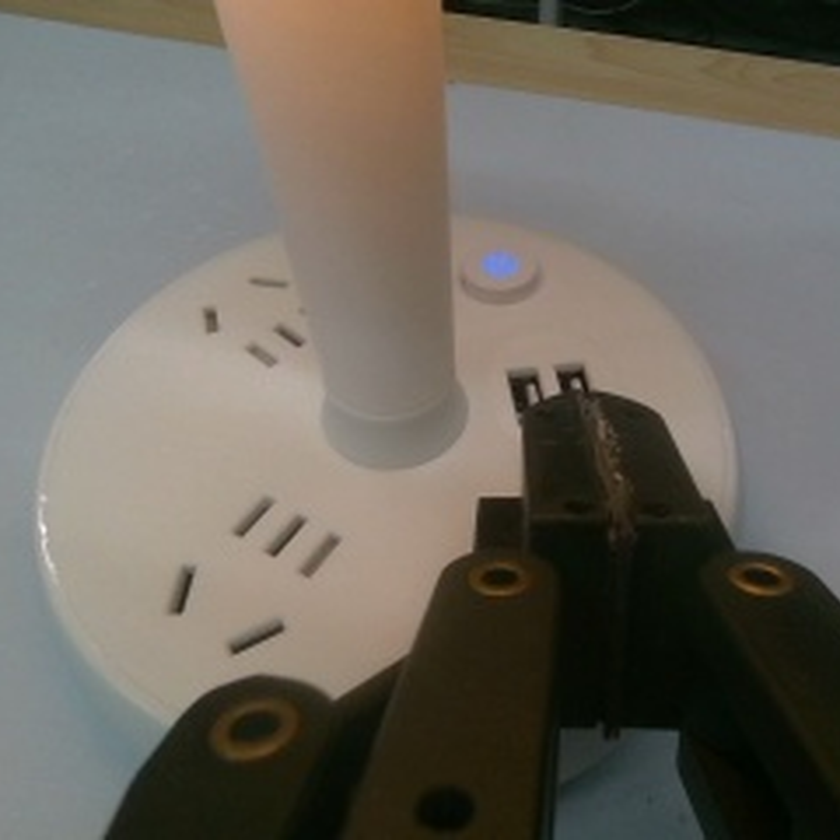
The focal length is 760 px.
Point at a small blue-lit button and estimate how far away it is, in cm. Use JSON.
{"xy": [498, 271], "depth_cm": 15.2}
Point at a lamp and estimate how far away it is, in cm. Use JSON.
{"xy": [285, 435], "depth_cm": 12.6}
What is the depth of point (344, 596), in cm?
10.9
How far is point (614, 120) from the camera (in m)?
0.251
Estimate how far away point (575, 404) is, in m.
0.110
